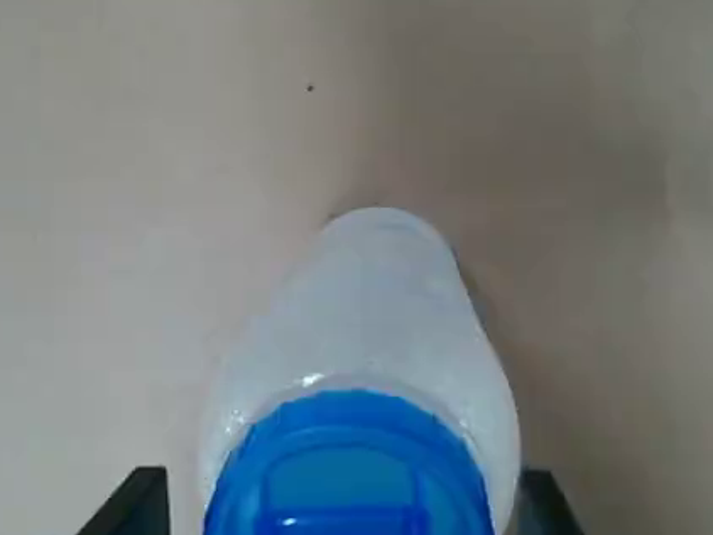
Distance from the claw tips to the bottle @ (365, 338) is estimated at 1.4 inches.
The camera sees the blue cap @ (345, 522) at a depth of 4.8 inches.
